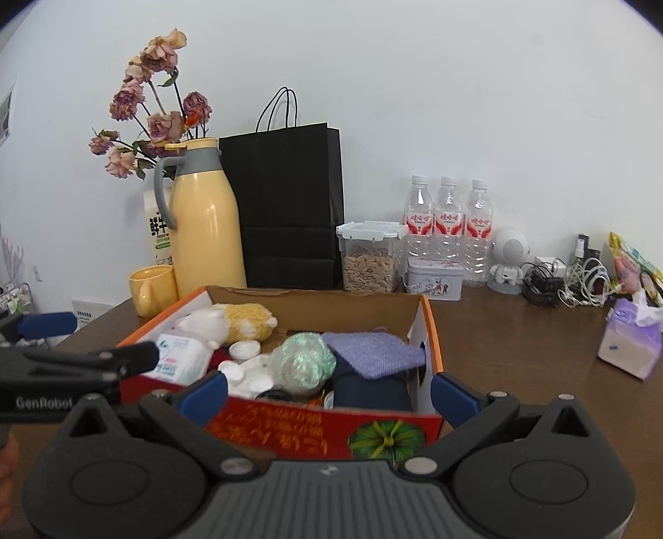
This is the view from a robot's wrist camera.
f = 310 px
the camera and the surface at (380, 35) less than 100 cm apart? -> yes
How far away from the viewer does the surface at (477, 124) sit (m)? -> The distance from the camera to the surface at (477, 124) is 0.57 m.
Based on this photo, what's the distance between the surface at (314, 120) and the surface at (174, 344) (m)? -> Measured in 3D, the distance from the surface at (314, 120) to the surface at (174, 344) is 0.56 m.
